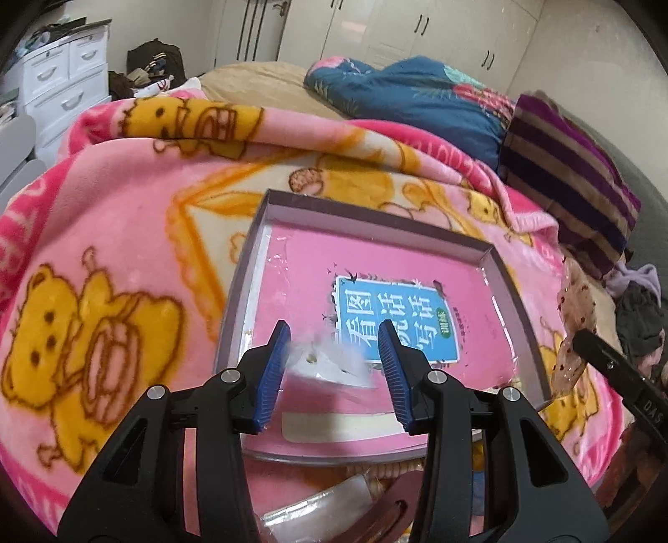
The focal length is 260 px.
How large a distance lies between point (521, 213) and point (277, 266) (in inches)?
20.90

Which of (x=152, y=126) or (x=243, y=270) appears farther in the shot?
(x=152, y=126)

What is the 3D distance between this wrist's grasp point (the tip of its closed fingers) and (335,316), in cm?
8.4

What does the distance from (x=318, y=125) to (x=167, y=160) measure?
0.22m

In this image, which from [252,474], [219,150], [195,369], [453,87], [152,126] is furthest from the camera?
[453,87]

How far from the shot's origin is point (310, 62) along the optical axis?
1840 millimetres

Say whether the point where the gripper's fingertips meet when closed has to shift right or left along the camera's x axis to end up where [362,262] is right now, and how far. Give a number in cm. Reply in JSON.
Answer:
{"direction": "right", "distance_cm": 3.0}

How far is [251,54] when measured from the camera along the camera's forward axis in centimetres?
206.5

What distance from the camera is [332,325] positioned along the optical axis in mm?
208

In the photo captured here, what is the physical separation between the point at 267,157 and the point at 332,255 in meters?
0.20

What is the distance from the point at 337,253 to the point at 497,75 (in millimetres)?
3015

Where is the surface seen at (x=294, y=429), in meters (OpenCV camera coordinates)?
(-0.027, 0.110, 0.147)

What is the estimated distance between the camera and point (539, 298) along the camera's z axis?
0.32m

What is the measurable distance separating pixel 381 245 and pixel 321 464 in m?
0.23

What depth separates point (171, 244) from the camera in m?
0.21

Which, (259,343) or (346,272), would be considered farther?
(346,272)

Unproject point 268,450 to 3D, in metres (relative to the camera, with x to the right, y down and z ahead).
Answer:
(-0.043, 0.120, 0.133)

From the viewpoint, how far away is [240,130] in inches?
11.65

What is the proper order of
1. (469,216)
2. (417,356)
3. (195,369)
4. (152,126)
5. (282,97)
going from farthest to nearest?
(282,97) > (469,216) > (152,126) > (195,369) > (417,356)

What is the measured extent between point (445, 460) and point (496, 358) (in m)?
0.24

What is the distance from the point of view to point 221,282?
8.09 inches

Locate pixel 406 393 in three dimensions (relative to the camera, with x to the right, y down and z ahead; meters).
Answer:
(0.023, 0.040, 0.072)

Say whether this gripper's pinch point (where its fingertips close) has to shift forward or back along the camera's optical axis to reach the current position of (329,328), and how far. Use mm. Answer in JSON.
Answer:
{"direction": "forward", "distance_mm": 74}

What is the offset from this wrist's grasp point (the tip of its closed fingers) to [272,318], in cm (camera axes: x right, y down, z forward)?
(-4.9, 0.7, 6.9)

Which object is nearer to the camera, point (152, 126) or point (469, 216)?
point (152, 126)

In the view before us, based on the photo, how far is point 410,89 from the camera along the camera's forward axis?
1.609 ft

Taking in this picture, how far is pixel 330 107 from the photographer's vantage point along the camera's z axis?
0.65 meters
